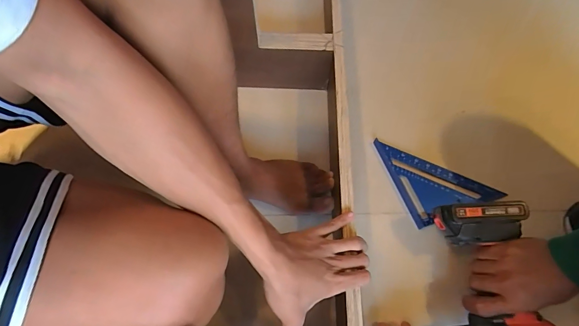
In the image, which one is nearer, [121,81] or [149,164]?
[121,81]

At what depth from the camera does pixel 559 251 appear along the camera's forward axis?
1.374 feet

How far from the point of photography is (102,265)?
257mm

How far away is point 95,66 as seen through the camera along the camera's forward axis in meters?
0.219

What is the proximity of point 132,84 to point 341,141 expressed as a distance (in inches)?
13.19

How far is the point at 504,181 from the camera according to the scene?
68.7 cm

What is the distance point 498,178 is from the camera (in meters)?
0.693

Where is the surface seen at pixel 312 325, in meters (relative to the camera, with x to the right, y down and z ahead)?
(0.037, 0.264, 0.528)

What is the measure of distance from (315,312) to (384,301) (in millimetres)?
117

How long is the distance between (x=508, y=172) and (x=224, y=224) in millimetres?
632

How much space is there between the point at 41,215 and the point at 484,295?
532mm

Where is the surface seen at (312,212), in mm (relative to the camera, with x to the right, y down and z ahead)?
(39, 84, 558)

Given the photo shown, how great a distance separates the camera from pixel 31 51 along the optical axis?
0.646 feet

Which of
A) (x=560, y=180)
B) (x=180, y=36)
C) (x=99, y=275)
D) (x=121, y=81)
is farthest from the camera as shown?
(x=560, y=180)

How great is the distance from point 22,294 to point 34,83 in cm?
15.1

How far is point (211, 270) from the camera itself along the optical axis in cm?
28.6

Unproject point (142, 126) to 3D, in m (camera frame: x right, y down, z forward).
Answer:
(-0.112, -0.028, 0.250)

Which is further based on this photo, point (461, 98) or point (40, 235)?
point (461, 98)

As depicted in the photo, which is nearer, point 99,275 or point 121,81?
point 121,81

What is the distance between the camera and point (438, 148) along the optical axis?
753 mm

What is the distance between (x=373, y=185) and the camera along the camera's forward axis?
599 mm

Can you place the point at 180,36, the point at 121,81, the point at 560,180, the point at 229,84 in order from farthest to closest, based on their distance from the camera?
the point at 560,180
the point at 229,84
the point at 180,36
the point at 121,81

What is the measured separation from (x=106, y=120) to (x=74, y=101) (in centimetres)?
2.3
